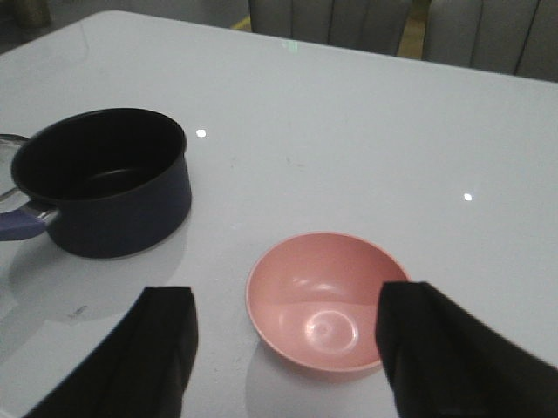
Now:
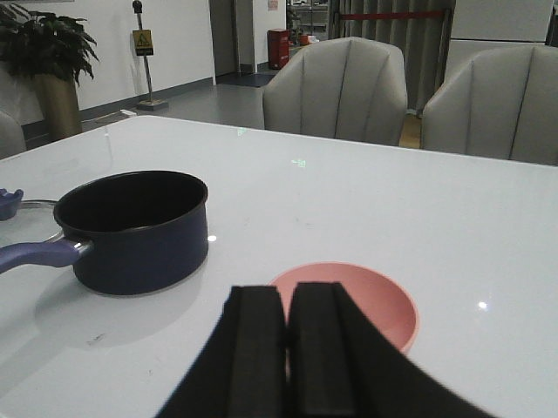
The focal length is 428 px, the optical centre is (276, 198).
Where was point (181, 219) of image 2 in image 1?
[158, 182]
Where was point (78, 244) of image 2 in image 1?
[43, 213]
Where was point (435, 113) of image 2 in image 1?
[443, 7]
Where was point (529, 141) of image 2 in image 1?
[542, 42]
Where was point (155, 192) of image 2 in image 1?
[129, 133]
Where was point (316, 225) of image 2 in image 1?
[307, 166]
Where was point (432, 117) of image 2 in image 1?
[440, 12]
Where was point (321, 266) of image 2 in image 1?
[312, 235]
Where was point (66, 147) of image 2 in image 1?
[27, 58]
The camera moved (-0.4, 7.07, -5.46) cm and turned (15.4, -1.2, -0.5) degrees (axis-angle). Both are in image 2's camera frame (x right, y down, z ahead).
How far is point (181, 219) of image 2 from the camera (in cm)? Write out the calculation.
In image 1: (158, 182)
Lens distortion: small
With the camera's turn undone = (158, 182) rotated by (-15.4, 1.2, 0.5) degrees = (164, 298)
Parallax in y = 298 - 219 = 79 px
Pixels from centre = 298 - 198 = 100 px
Depth = (focal length × move down - pixels from centre × move ahead) / parallax = (428 × 7.07 - 100 × (-5.46)) / 79 = (3025.96 - (-546)) / 79 = 3571.96 / 79 = 45.2 cm
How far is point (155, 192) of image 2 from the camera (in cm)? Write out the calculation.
In image 1: (129, 133)
Lens distortion: small
With the camera's turn undone = (129, 133) rotated by (-15.4, 1.2, 0.5) degrees = (140, 248)
Parallax in y = 248 - 192 = 56 px
Pixels from centre = 248 - 198 = 50 px
Depth = (focal length × move down - pixels from centre × move ahead) / parallax = (428 × 7.07 - 50 × (-5.46)) / 56 = (3025.96 - (-273)) / 56 = 3298.96 / 56 = 58.9 cm
